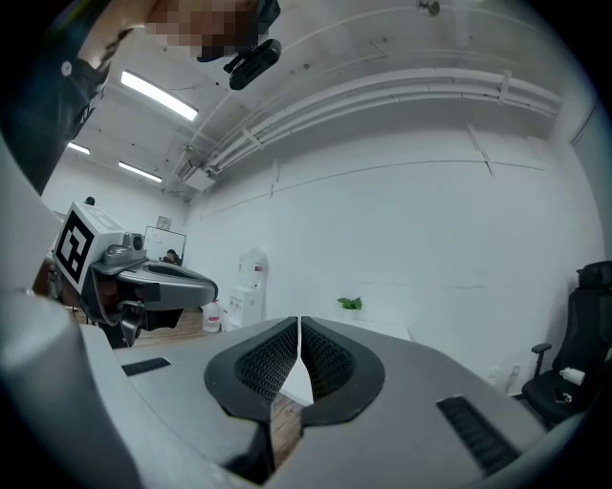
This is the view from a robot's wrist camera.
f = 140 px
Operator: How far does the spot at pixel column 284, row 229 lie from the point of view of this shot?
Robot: That's 163.6 centimeters.
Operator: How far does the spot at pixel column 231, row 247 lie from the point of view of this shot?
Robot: That's 211.9 centimeters.
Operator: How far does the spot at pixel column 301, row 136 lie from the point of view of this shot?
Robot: That's 190.7 centimeters.
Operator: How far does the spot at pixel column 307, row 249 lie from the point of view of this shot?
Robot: That's 142.3 centimeters.
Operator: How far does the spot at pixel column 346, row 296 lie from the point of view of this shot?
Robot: That's 113.5 centimeters.
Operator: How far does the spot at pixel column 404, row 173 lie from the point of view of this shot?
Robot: That's 108.2 centimeters.
